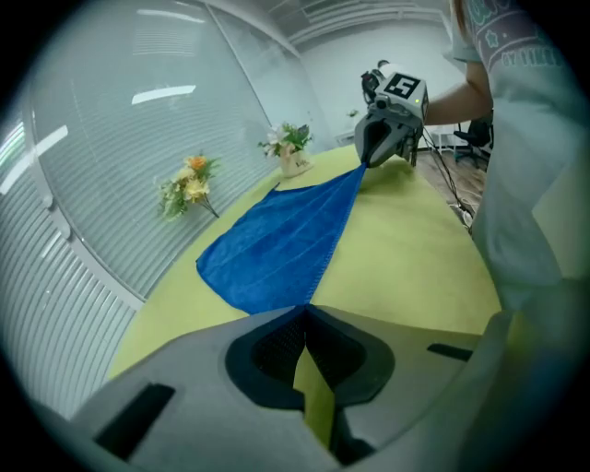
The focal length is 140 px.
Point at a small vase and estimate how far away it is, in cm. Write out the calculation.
Pixel: (293, 164)
Edges: (281, 167), (309, 160)
Span in pixels = √((309 − 281)² + (167 − 160)²) = 29 px
Physical span ≈ 10.2 cm
Depth = focal length × physical span / span in pixels = 140 × 10.2 / 29 = 49.2 cm
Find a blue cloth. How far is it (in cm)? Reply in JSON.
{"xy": [271, 261], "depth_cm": 17.2}
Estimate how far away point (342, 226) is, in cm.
17.7
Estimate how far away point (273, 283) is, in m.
0.150
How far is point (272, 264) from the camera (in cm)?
16.9
